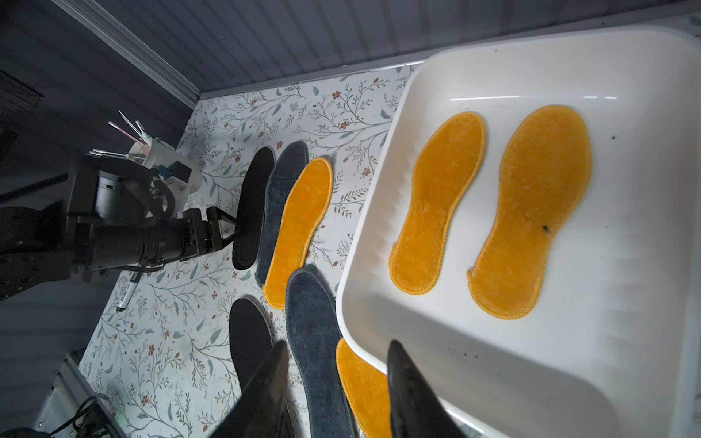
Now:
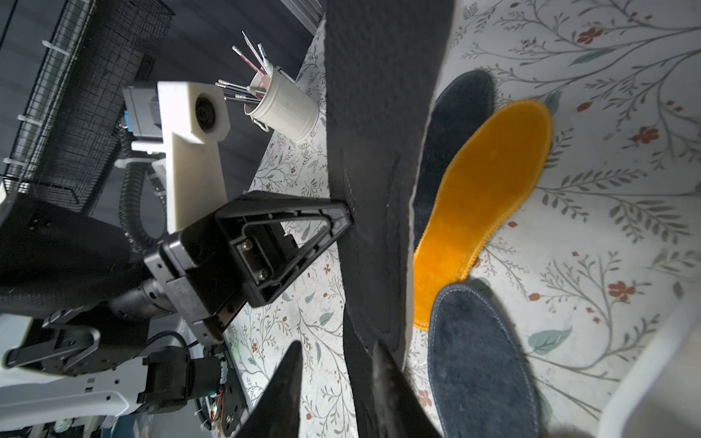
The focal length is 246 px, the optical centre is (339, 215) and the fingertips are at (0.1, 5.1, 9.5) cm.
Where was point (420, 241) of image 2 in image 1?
[274, 251]
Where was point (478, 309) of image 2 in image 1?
[309, 280]
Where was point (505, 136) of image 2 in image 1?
[312, 178]
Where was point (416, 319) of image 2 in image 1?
[278, 303]
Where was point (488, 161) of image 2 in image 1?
[305, 193]
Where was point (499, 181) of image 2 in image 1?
[311, 203]
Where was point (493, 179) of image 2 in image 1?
[309, 202]
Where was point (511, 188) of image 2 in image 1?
[318, 206]
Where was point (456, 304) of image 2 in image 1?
[298, 282]
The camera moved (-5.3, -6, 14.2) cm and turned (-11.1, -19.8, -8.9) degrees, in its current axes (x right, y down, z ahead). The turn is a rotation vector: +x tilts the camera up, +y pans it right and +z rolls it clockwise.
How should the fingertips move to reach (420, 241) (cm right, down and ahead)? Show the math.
Match in image 1: (274, 251)
Lens distortion: small
Without the rotation = (274, 251) rotated by (11.1, 19.8, 8.9) degrees = (360, 199)
Disparity in x = 360 − 420 = -60 px
Pixels from centre = 360 − 339 = 21 px
Depth = (focal length × move right − pixels from centre × move ahead) ÷ disparity = (246 × (-5.3) − 21 × 14.2) ÷ (-60) = (-1303.8 − 298.2) ÷ (-60) = -1602 ÷ (-60) = 26.7 cm
Right of the camera = (x − centre x) × depth ÷ focal length = (420 − 339) × 26.7 ÷ 246 = 8.8 cm
Down from the camera = (y − centre y) × depth ÷ focal length = (241 − 215) × 26.7 ÷ 246 = 2.8 cm
Offset = (right, down, depth) − fingertips = (8.8, 2.8, 26.7) − (0.1, 5.1, 9.5) = (8.7, -2.3, 17.2) cm
Between the fingers? no
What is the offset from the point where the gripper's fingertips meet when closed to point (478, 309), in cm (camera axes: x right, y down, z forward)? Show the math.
Match in image 1: (309, 280)
Lens distortion: small
Without the rotation = (309, 280) rotated by (11.1, 19.8, 8.9) degrees = (389, 232)
Disparity in x = 389 − 478 = -89 px
Pixels from centre = 389 − 339 = 50 px
Depth = (focal length × move right − pixels from centre × move ahead) ÷ disparity = (246 × (-5.3) − 50 × 14.2) ÷ (-89) = (-1303.8 − 710) ÷ (-89) = -2013.8 ÷ (-89) = 22.6 cm
Right of the camera ≈ 12.9 cm
Down from the camera ≈ 8.1 cm
Offset = (right, down, depth) − fingertips = (12.9, 8.1, 22.6) − (0.1, 5.1, 9.5) = (12.8, 3.0, 13.1) cm
Between the fingers? no
